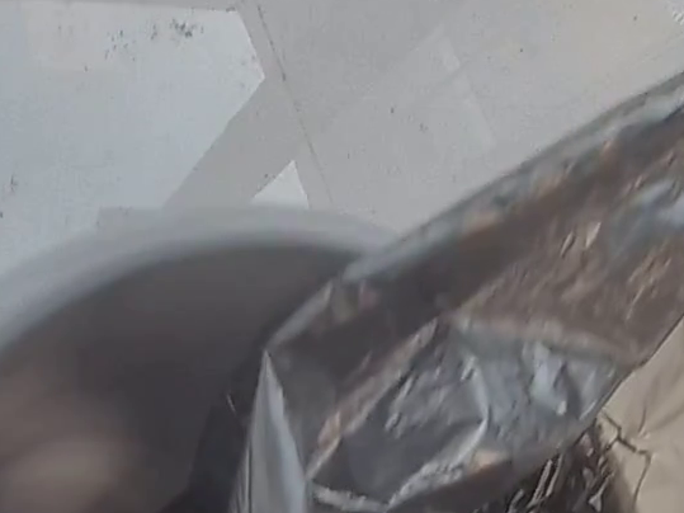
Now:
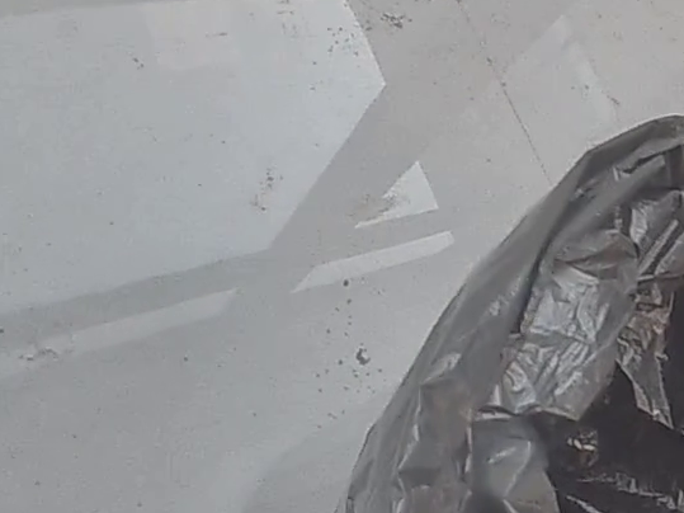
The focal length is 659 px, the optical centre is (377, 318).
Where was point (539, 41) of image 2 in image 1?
[364, 66]
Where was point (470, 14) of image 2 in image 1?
[291, 34]
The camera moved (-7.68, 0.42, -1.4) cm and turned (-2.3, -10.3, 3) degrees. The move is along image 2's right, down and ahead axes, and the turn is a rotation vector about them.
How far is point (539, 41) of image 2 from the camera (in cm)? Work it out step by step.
In image 1: (364, 66)
Lens distortion: too large to triangulate
Depth by eye: about 61.0 cm
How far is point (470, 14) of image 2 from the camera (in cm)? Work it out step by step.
In image 1: (291, 34)
Lens distortion: too large to triangulate
Depth by eye: about 57.7 cm
